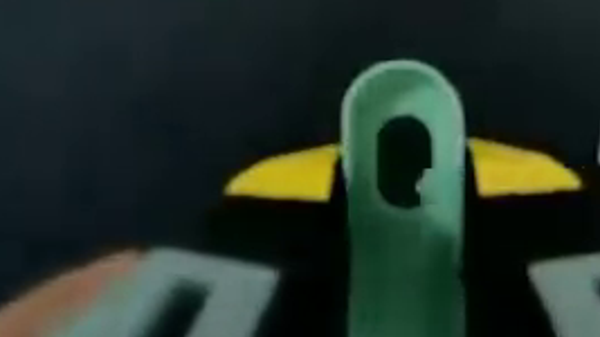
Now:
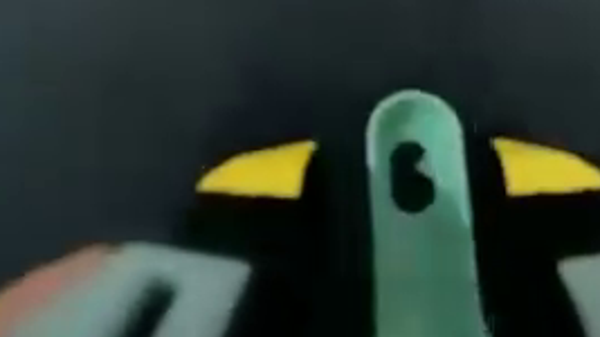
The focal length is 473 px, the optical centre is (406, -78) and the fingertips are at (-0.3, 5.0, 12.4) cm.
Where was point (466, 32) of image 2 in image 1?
[473, 64]
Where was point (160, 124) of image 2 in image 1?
[194, 138]
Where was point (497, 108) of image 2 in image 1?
[498, 126]
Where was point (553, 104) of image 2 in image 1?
[553, 127]
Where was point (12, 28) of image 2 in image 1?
[62, 55]
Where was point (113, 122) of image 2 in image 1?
[152, 136]
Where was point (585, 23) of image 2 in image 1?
[586, 57]
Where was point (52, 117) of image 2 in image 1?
[97, 132]
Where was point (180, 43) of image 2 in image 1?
[215, 71]
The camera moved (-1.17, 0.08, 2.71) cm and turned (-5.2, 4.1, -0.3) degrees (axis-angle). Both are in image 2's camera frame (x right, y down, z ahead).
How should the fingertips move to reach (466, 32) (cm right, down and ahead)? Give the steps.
In image 1: (473, 64)
Lens distortion: small
With the camera's turn undone = (473, 64) rotated by (5.2, -4.1, 0.3) degrees = (437, 18)
Disparity in x = 437 - 466 = -29 px
Pixels from centre = 437 - 406 = 31 px
Depth = (focal length * move right - pixels from centre * move ahead) / disparity = (473 * (-1.17) - 31 * 2.71) / (-29) = (-553.41 - 84.01) / (-29) = -637.42 / (-29) = 22.0 cm
Right of the camera ~ 2.9 cm
Down from the camera ~ 5.3 cm
Offset = (right, down, depth) - fingertips = (2.9, 5.3, 22.0) - (-0.3, 5.0, 12.4) = (3.2, 0.3, 9.6) cm
Between the fingers? no
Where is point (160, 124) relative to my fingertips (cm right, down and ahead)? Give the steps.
In image 1: (194, 138)
Lens distortion: too large to triangulate
Estimated depth ~ 14.5 cm
Right of the camera ~ -9.0 cm
Down from the camera ~ 7.4 cm
Offset = (right, down, depth) - fingertips = (-9.0, 7.4, 14.5) - (-0.3, 5.0, 12.4) = (-8.7, 2.4, 2.1) cm
Between the fingers? no
